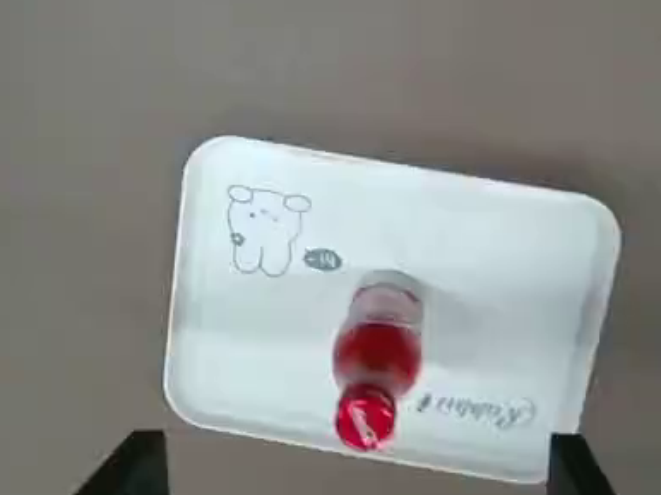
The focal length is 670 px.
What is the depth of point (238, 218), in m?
0.477
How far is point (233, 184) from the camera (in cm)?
47.2
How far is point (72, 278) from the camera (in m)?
0.493
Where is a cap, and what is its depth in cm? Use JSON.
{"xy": [365, 408], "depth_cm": 30.5}
